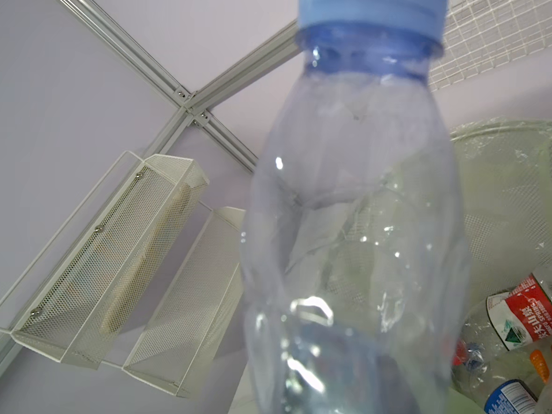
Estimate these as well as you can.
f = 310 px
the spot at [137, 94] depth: 71.9 cm.
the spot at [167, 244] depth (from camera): 58.7 cm.
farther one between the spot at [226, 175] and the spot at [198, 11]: The spot at [226, 175].
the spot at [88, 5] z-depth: 65.1 cm.
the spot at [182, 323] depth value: 69.5 cm.
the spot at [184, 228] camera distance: 72.9 cm.
